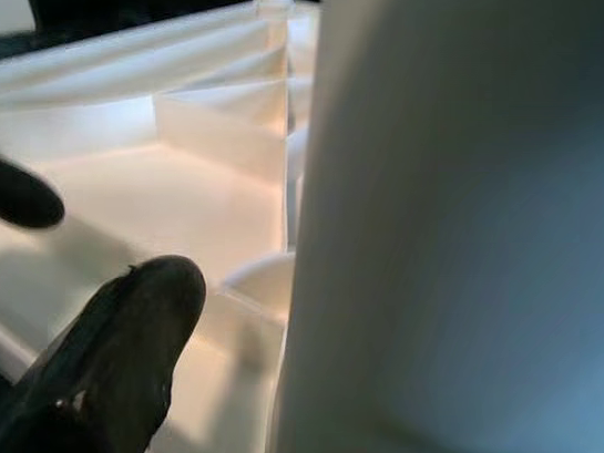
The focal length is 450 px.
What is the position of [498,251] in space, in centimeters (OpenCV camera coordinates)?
(1.8, 0.2, 4.2)

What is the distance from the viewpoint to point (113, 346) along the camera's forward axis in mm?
66

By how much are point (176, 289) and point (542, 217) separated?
0.068 metres

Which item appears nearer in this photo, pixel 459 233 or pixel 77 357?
pixel 459 233

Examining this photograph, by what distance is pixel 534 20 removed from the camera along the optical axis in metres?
0.037

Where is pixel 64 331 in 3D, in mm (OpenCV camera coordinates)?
(-39, 17, 73)

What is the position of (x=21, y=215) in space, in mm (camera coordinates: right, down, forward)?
(-81, -3, 128)

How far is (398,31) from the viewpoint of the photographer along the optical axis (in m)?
0.041

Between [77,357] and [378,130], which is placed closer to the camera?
[378,130]

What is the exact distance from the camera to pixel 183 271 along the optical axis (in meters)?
0.093

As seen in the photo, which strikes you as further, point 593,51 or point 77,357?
point 77,357

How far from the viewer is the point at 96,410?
0.197 ft

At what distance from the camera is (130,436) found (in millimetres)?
65

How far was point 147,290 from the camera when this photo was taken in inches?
3.16

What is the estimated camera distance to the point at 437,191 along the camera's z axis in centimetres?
4.1

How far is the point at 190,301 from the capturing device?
94 mm

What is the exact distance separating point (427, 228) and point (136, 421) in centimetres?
5.3

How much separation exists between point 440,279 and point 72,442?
51mm

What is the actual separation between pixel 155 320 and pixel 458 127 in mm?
61

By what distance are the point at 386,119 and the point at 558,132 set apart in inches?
0.58
